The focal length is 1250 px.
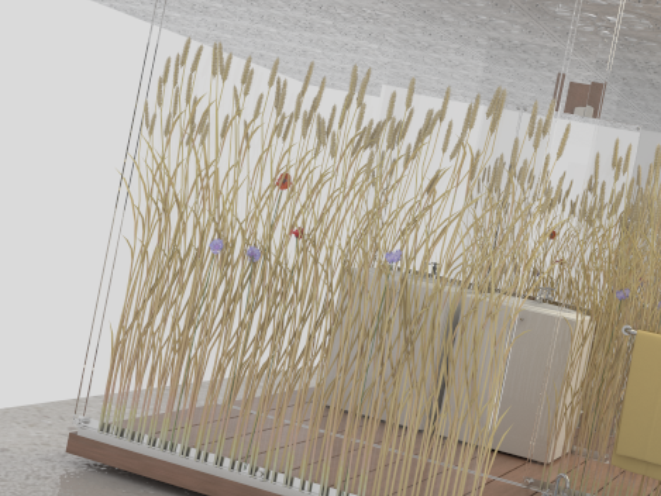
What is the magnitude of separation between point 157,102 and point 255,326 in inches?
41.4

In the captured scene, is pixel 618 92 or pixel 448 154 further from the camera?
pixel 618 92

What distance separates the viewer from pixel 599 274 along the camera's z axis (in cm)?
583

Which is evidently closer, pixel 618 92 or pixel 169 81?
pixel 169 81

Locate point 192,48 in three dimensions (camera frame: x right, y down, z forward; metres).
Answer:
(-0.58, -0.84, 5.29)

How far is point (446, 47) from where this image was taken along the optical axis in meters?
4.85

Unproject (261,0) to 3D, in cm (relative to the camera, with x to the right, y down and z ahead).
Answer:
(-28, -102, 517)

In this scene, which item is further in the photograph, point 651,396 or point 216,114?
point 651,396

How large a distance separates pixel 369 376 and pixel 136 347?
1.06m

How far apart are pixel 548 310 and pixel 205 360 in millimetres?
2245

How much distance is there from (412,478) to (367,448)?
21cm

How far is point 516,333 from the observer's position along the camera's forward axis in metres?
6.68

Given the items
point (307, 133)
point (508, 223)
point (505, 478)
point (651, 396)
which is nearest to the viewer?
point (508, 223)

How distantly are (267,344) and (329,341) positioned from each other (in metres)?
0.27

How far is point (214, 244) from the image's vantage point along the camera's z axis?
17.1ft

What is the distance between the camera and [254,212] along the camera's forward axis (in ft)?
16.9

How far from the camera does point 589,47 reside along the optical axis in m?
7.14

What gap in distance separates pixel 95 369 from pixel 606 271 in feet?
7.77

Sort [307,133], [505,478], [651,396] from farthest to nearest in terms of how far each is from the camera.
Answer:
[505,478] → [651,396] → [307,133]

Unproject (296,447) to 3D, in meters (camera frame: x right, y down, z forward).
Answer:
(-0.13, 0.80, 5.04)

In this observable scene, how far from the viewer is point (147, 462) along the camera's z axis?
5.32 m

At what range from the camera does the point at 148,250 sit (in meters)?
5.34

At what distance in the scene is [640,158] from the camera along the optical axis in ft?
18.9
